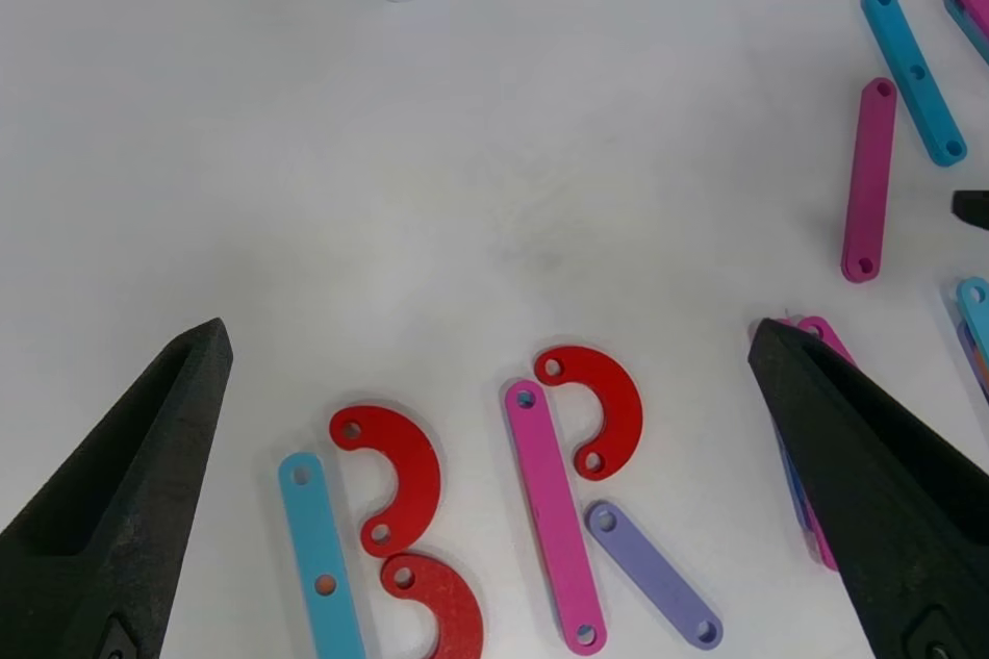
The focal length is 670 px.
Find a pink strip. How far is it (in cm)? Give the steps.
Position in the image: (526, 404)
Endpoints: (521, 382), (589, 654)
Apparent span = sqrt((589 - 521)^2 + (654 - 382)^2) = 280 px
Physical span: about 13.1 cm
Distance from the camera = focal length * physical span / apparent span = 670 * 13.1 / 280 = 31.3 cm
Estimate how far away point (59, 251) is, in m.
0.326
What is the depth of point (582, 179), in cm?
36.4
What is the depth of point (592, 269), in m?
0.354
